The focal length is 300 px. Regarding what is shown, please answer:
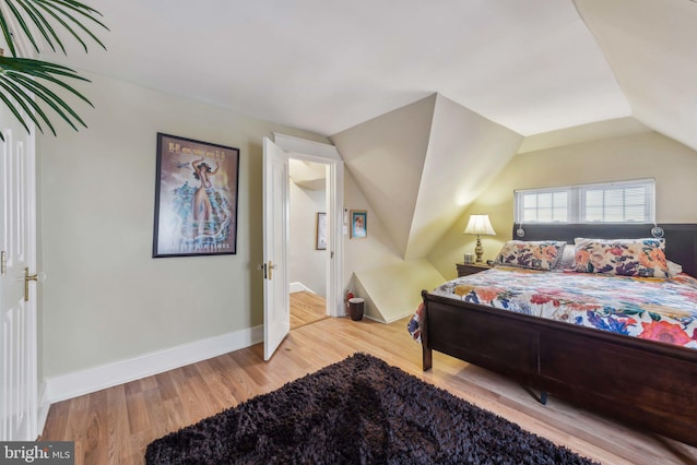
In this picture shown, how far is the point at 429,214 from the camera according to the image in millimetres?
4089

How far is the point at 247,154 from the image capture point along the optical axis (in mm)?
3088

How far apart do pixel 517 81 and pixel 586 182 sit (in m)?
2.08

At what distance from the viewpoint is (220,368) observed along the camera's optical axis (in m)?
2.66

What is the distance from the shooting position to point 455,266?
15.8ft

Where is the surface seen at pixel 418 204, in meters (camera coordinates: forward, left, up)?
(3.72, -0.88, 0.35)

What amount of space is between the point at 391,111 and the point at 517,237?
2.59m

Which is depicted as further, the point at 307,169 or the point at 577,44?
the point at 307,169

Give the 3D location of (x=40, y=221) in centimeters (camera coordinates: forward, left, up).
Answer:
(210, 217, 8)

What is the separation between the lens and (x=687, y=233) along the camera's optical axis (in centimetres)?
302

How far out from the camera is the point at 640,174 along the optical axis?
130 inches

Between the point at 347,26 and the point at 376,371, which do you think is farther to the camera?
the point at 376,371

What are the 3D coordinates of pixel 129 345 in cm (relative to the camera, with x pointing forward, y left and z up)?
(245, 180, -93)

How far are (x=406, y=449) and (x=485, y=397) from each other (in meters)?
0.86

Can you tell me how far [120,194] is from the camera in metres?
2.41

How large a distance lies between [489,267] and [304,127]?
2.98 metres

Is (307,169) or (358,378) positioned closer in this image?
(358,378)

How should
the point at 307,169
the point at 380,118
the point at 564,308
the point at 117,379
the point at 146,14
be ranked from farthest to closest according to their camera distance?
the point at 307,169 > the point at 380,118 > the point at 117,379 > the point at 564,308 > the point at 146,14

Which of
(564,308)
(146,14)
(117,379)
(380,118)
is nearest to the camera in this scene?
(146,14)

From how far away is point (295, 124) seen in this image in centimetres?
339

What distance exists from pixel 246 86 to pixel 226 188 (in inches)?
37.8

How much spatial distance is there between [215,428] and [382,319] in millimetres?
2363

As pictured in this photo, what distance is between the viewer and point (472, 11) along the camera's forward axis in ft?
5.46
